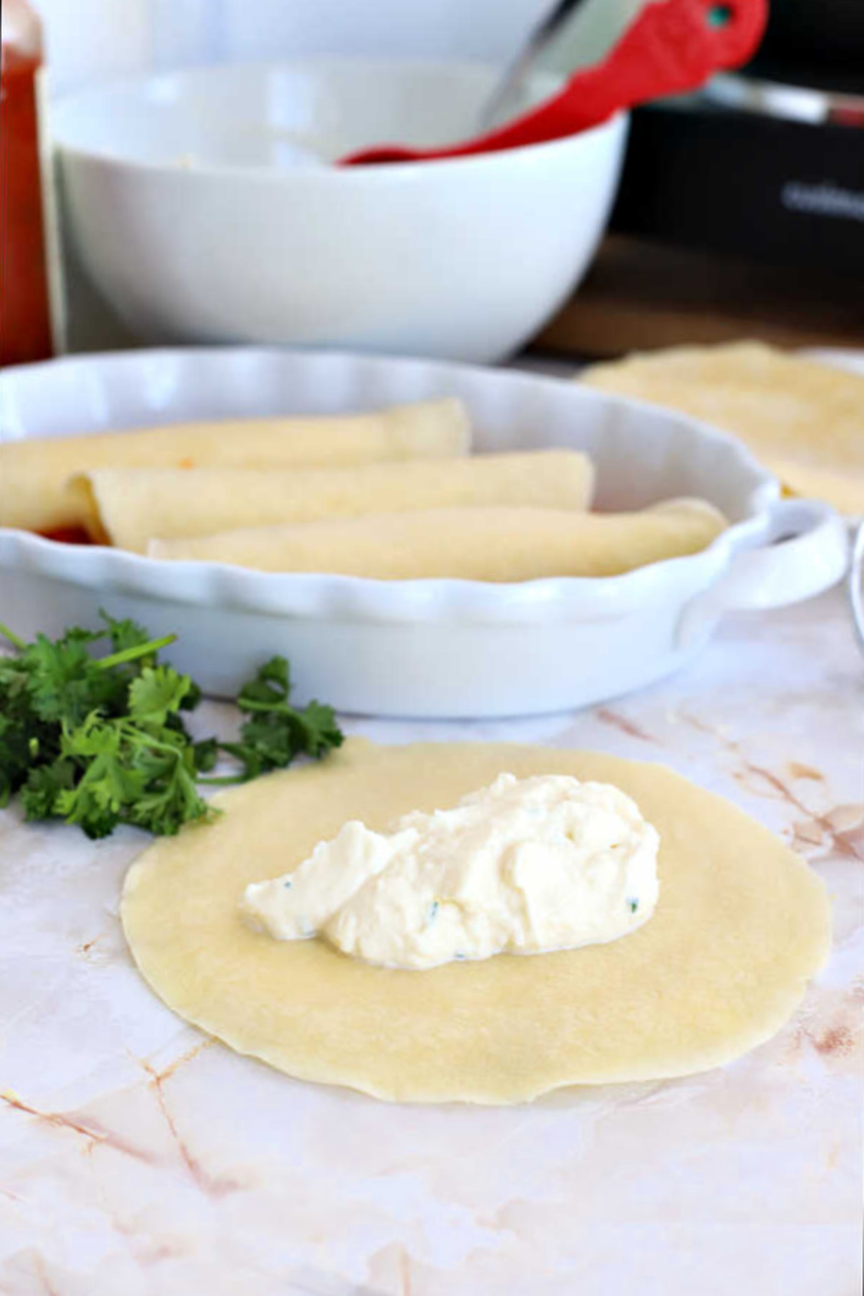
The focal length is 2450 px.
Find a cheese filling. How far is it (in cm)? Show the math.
Pixel: (474, 877)
Edge pixels: (244, 912), (655, 848)
Apparent size = √((655 − 244)² + (912 − 848)²) = 416 px
Physical size ≈ 10.7 cm
Distance = focal length × physical size / apparent size = 2450 × 10.7 / 416 = 63.0 cm
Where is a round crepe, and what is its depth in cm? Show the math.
Pixel: (503, 1000)
Edge pixels: (128, 930), (825, 954)
Apparent size = √((825 − 128)² + (954 − 930)²) = 697 px
Physical size ≈ 17.7 cm
Distance = focal length × physical size / apparent size = 2450 × 17.7 / 697 = 62.2 cm
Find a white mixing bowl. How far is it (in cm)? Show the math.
Pixel: (317, 228)
Edge pixels: (66, 189), (602, 228)
Apparent size = √((602 − 66)² + (228 − 189)²) = 537 px
Physical size ≈ 19.7 cm
Distance = focal length × physical size / apparent size = 2450 × 19.7 / 537 = 89.9 cm
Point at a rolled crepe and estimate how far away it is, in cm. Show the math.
Pixel: (468, 543)
Edge pixels: (149, 552), (723, 526)
Apparent size = √((723 − 149)² + (552 − 526)²) = 575 px
Physical size ≈ 17.6 cm
Distance = focal length × physical size / apparent size = 2450 × 17.6 / 575 = 75.0 cm
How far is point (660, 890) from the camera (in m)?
0.648
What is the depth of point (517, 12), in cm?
115.3
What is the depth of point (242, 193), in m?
0.852
